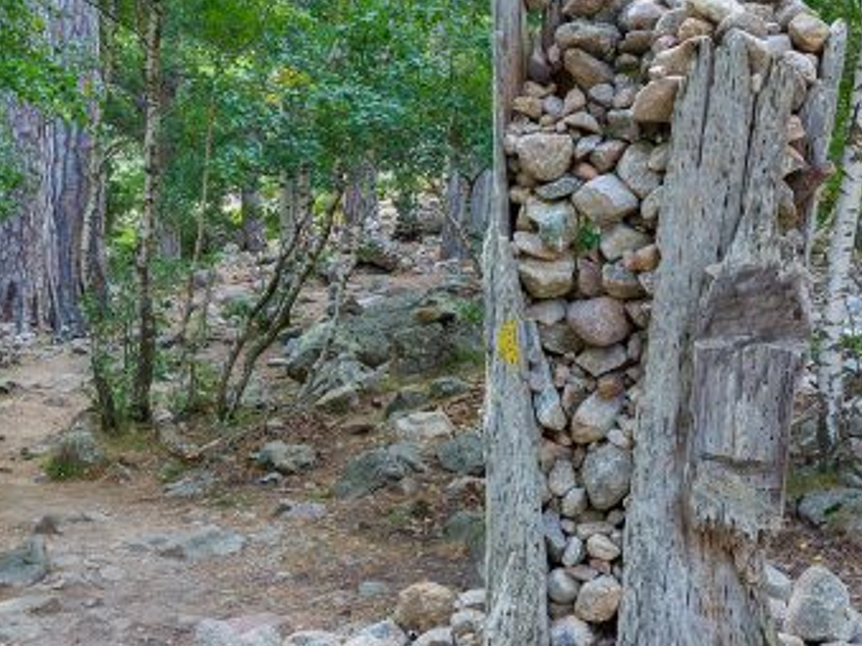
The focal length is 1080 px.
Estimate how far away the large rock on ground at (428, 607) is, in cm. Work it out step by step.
Edge pixels: (394, 607), (455, 607)
Physical span ≈ 31.0 cm
Span in pixels = 455 − 394 = 61 px
Distance from the camera = focal length × physical span / span in pixels = 1080 × 31.0 / 61 = 548.9 cm
